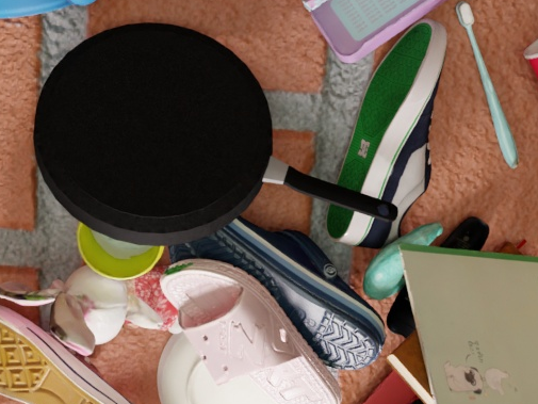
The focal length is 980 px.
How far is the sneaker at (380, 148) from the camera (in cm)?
98.0
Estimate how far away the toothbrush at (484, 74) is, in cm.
99.7
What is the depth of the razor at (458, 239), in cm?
104.2
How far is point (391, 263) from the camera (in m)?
0.99
